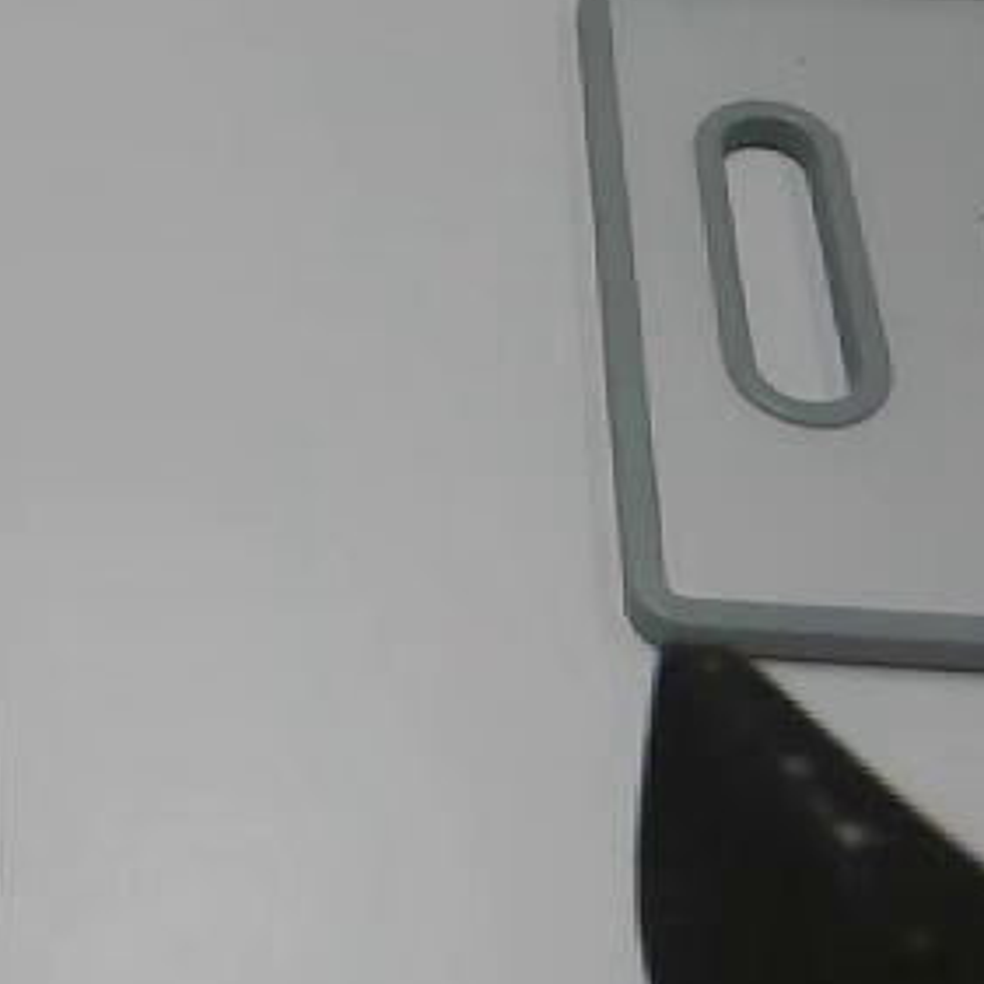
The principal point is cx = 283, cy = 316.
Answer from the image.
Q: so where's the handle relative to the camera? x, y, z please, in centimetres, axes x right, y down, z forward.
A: (13.6, -5.1, 47.8)
